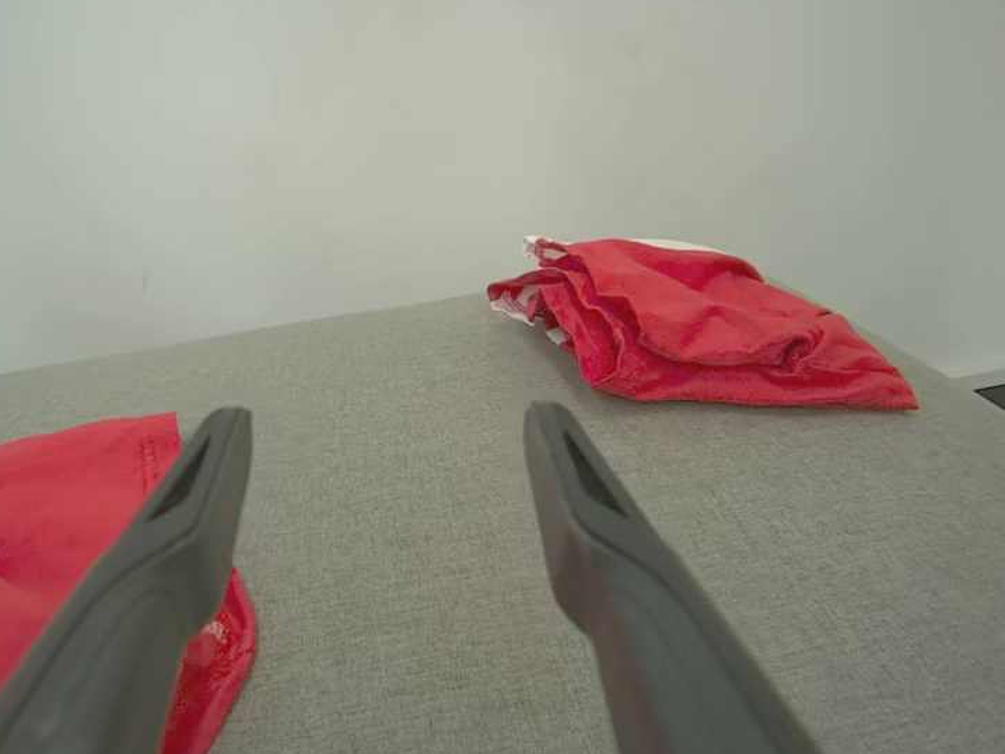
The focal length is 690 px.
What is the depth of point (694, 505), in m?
0.270
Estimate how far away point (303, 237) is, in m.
0.638
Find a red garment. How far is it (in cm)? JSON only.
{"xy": [675, 322], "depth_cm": 31.7}
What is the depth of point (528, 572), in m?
0.249
